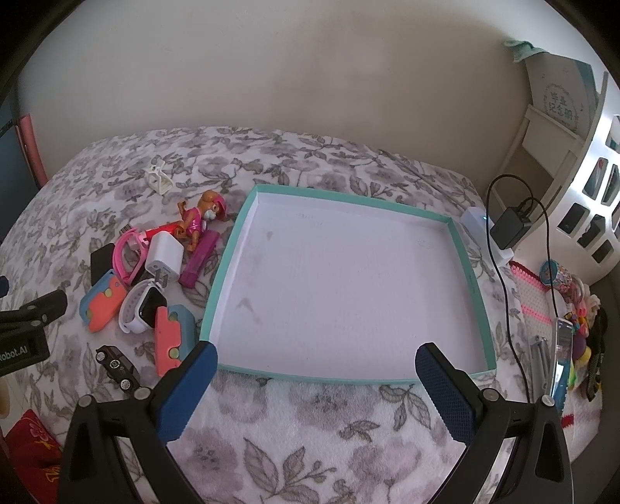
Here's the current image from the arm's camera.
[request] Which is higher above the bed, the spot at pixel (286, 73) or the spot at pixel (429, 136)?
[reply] It's the spot at pixel (286, 73).
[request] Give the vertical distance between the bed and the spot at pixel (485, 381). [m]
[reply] Its height is 0.000 m.
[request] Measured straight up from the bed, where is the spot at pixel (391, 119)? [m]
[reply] Its height is 0.064 m.
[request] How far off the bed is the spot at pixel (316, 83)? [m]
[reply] It's 0.117 m up.
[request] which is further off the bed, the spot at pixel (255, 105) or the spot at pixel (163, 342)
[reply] It's the spot at pixel (255, 105).
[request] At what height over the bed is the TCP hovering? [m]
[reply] The tips are 0.087 m up.
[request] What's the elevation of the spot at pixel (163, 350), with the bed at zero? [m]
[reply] Its height is 0.018 m.
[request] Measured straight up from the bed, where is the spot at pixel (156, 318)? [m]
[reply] It's 0.016 m up.
